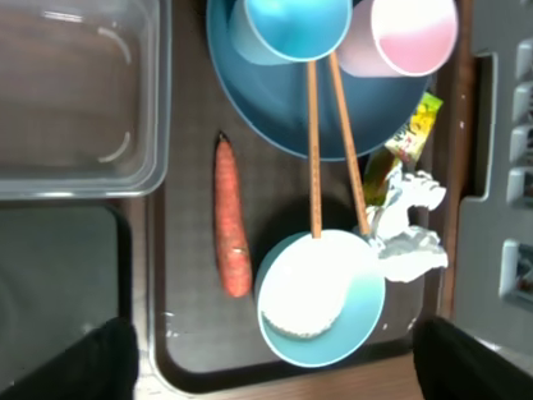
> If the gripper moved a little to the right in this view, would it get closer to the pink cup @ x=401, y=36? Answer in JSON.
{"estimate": "yes"}
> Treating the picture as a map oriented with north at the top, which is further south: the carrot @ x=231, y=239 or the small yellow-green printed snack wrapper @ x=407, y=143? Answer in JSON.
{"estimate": "the carrot"}
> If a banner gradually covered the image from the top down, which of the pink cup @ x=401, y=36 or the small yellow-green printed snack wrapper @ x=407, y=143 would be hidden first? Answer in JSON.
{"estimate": "the pink cup"}
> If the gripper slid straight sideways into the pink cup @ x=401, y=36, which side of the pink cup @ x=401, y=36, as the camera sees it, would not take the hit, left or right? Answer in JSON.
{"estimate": "right"}
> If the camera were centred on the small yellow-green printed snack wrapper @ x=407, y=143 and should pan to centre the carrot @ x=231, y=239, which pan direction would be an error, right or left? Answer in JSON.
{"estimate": "right"}
